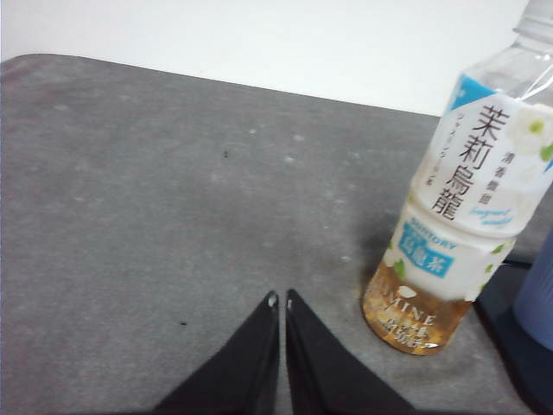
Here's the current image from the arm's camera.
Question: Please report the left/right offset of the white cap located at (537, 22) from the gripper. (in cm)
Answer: 11.1 cm right or so.

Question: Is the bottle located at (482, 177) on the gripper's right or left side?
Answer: Right for the bottle located at (482, 177).

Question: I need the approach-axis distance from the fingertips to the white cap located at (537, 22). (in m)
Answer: Around 0.086 m forward.

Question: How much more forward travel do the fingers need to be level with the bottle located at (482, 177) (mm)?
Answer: 79 mm forward.

